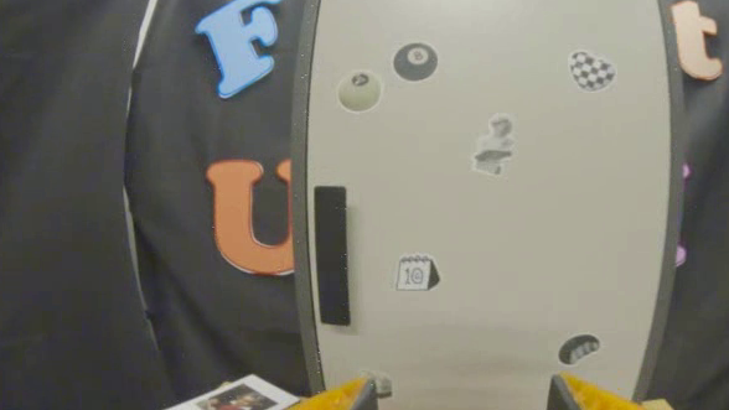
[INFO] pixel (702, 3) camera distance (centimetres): 75.3
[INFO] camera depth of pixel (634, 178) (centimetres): 31.0
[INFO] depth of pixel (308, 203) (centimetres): 39.7
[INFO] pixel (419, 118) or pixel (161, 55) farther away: pixel (161, 55)
